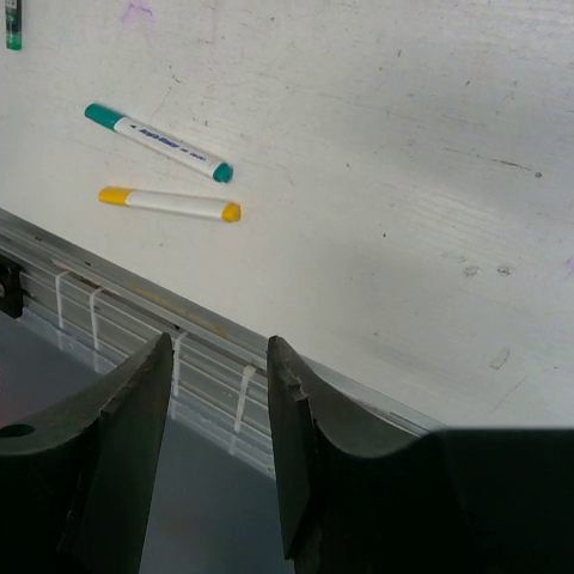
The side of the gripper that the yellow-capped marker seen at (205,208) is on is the left.
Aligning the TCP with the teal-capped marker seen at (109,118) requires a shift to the left.
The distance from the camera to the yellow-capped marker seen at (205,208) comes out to 12.2 inches.
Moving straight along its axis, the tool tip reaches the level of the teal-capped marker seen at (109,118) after 8.6 inches.
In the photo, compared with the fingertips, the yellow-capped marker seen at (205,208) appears higher.
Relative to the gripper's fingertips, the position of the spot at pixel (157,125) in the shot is higher.
